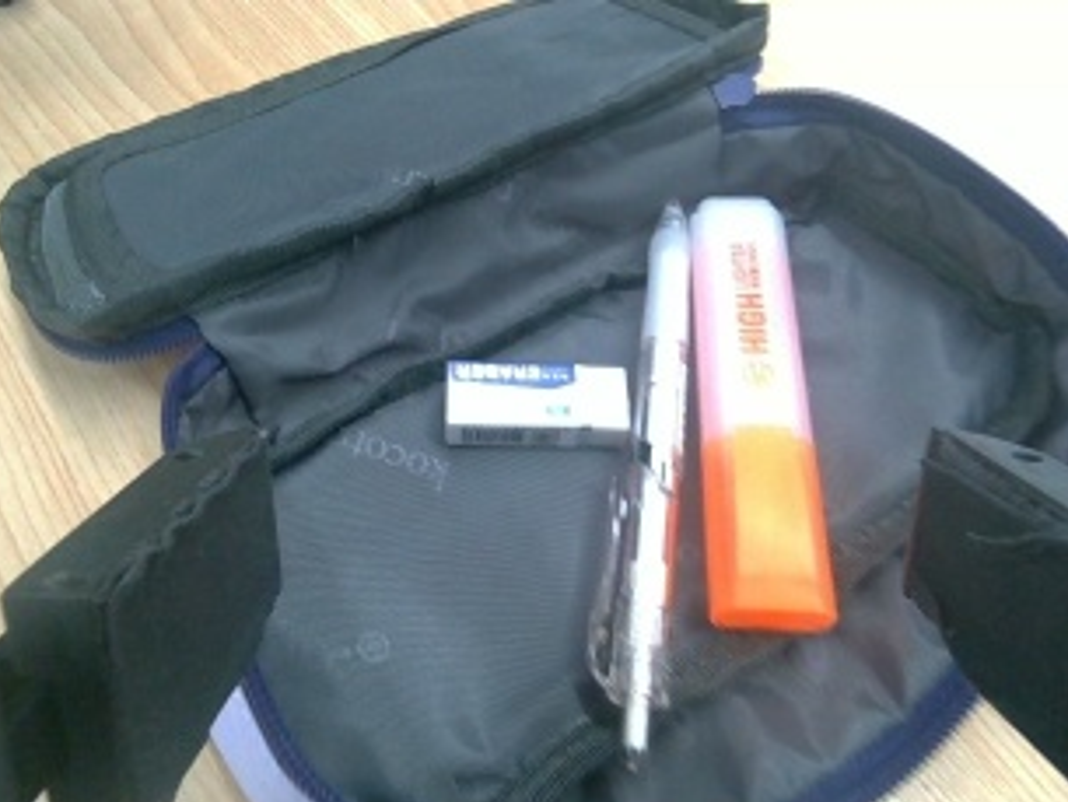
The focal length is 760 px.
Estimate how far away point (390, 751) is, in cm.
14.2
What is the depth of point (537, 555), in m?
0.169
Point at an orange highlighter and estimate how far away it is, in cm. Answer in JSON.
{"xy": [765, 474], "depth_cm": 16.0}
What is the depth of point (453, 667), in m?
0.154
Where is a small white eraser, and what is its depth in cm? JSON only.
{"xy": [537, 404], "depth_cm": 18.0}
